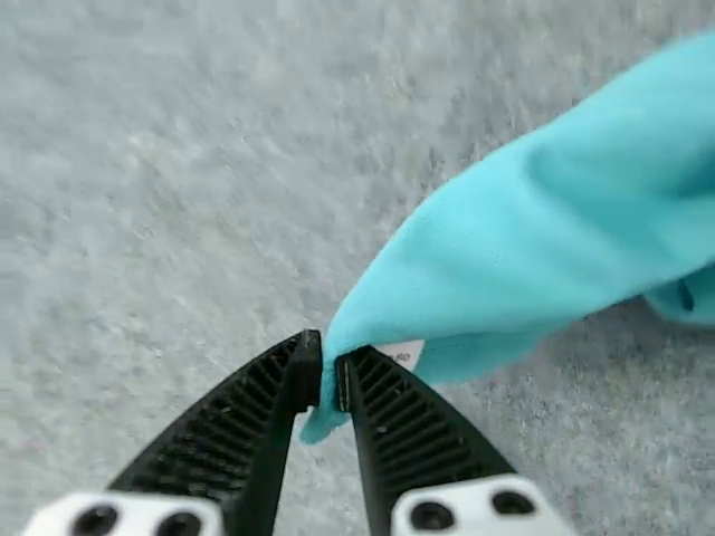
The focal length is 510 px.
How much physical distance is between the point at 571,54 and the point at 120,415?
247 mm

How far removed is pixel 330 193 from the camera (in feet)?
0.695

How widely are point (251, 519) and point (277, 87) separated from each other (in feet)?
0.584

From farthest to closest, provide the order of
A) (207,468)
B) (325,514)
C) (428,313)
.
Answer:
1. (325,514)
2. (428,313)
3. (207,468)

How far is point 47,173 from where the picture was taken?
24.5 cm

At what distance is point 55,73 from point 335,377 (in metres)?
0.214

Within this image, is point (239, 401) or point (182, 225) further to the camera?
point (182, 225)

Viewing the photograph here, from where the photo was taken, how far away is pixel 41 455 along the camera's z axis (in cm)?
24.9

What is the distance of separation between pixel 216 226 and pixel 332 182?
5.6cm

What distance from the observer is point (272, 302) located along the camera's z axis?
21.9 cm

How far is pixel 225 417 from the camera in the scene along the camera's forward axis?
0.097 meters

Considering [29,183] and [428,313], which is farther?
[29,183]

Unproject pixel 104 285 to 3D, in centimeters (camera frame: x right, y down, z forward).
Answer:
(-11.2, 1.0, 23.9)

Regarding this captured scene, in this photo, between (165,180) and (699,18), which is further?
(165,180)

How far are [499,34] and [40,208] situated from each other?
0.221 meters

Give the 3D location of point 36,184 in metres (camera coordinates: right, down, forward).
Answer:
(-0.149, -0.038, 0.246)

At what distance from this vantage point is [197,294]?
0.744 ft

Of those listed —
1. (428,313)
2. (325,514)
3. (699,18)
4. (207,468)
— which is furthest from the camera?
(325,514)

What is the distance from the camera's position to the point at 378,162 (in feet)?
0.679

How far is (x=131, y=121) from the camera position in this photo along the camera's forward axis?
0.764 ft

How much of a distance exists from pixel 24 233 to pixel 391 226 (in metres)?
0.181

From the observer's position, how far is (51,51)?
0.795ft

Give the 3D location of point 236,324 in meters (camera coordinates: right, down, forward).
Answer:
(-0.047, 0.027, 0.223)
